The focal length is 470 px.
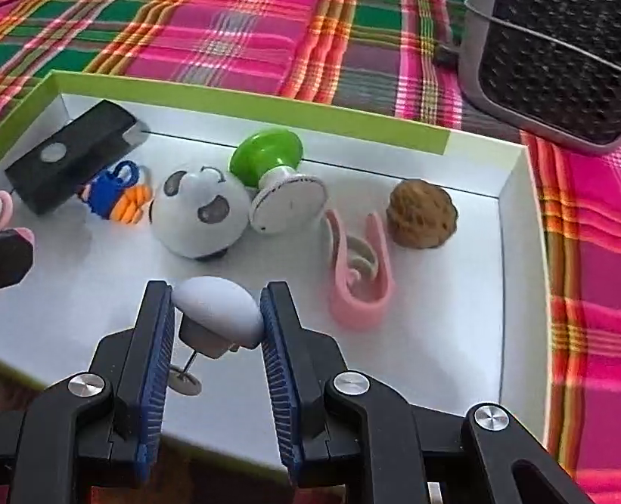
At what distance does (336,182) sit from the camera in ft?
0.707

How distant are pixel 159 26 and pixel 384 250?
23.7 centimetres

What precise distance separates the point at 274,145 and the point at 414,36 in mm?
179

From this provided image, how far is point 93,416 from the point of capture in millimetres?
73

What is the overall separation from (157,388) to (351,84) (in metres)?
0.222

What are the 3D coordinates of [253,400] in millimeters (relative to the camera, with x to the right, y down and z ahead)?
(-18, 53, 159)

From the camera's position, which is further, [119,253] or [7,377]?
[119,253]

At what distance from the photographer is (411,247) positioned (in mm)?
195

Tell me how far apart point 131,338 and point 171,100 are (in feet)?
0.482

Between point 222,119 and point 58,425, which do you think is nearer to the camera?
point 58,425

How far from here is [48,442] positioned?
0.062 meters

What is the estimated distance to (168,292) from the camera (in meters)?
0.113

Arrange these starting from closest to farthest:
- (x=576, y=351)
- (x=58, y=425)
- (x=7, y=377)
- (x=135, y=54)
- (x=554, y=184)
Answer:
(x=58, y=425) < (x=7, y=377) < (x=576, y=351) < (x=554, y=184) < (x=135, y=54)

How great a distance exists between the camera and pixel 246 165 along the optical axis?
18.6 cm

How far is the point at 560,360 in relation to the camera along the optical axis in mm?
173

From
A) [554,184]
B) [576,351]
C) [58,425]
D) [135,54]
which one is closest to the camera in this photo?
[58,425]

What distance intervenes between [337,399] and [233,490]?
8.4cm

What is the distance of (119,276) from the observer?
180 mm

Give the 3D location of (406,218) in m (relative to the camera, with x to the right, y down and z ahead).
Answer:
(0.038, -0.012, 0.182)

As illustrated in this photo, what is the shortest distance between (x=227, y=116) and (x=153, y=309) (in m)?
0.129

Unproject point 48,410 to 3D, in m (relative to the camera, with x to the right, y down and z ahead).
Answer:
(-0.043, 0.030, 0.068)

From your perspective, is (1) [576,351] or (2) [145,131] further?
(2) [145,131]

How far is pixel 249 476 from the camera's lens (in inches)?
5.66
